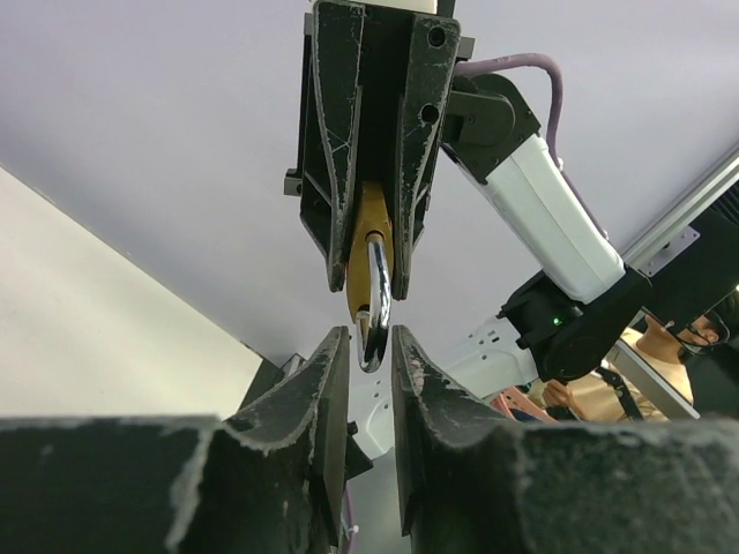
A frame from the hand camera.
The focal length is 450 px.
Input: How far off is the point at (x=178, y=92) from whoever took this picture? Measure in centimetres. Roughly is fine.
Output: 66 cm
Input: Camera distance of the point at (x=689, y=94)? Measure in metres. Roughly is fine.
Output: 0.65 m
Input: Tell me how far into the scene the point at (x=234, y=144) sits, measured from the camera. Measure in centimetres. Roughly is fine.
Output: 68 cm
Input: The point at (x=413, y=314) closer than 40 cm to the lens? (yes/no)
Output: no
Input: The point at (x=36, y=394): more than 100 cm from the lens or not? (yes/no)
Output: no
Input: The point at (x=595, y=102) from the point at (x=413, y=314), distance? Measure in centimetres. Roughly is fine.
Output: 43 cm
